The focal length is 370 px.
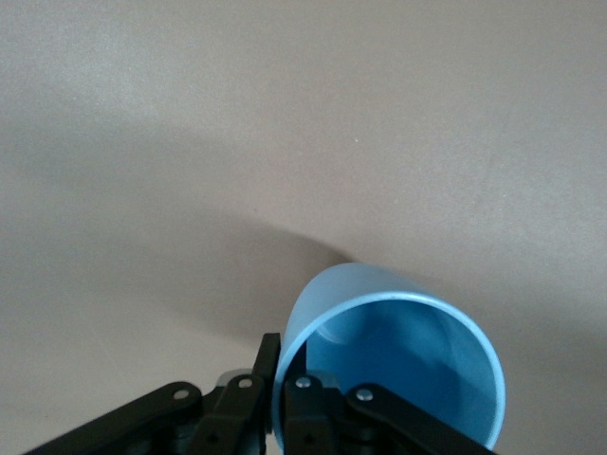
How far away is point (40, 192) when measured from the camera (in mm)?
222

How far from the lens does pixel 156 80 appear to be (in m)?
0.21

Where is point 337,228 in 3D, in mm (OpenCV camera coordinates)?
(18, -2, 219)

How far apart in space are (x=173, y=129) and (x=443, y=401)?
0.656ft

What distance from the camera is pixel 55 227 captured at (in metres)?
0.23

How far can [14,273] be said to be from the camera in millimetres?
231

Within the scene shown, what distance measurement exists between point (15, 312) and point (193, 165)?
0.15 m

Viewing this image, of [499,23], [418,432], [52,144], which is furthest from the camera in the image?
[52,144]

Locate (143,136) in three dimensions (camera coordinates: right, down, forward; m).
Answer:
(-0.095, -0.056, 0.214)

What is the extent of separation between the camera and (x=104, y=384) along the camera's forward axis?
0.792 ft

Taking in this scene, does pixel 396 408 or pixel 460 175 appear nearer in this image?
pixel 396 408

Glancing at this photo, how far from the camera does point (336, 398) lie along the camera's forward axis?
0.12m

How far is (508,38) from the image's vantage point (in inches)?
7.79

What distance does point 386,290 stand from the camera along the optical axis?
12.8 cm

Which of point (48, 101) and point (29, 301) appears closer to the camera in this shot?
point (48, 101)

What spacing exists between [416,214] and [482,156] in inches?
1.93

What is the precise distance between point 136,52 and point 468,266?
0.753 feet

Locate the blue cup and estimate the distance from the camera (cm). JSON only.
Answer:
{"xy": [398, 361], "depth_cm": 20.0}
